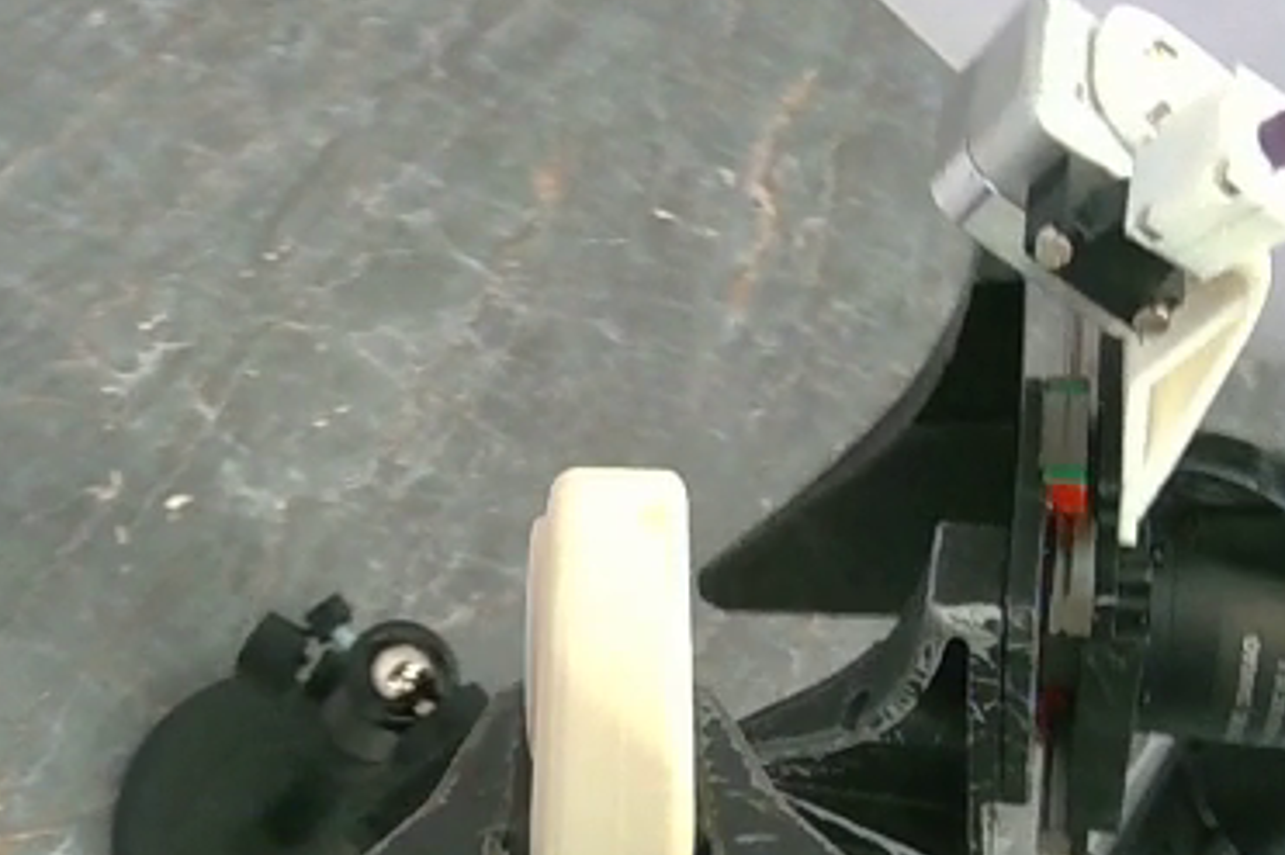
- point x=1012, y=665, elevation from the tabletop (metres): 0.299
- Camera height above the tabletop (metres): 0.466
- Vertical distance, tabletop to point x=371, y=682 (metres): 0.175
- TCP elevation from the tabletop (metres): 0.332
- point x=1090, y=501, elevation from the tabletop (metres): 0.306
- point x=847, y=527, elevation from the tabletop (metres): 0.220
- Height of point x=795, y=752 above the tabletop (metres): 0.240
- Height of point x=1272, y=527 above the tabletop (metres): 0.306
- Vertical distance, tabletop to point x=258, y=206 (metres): 0.000
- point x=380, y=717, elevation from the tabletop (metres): 0.172
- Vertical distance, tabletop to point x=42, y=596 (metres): 0.000
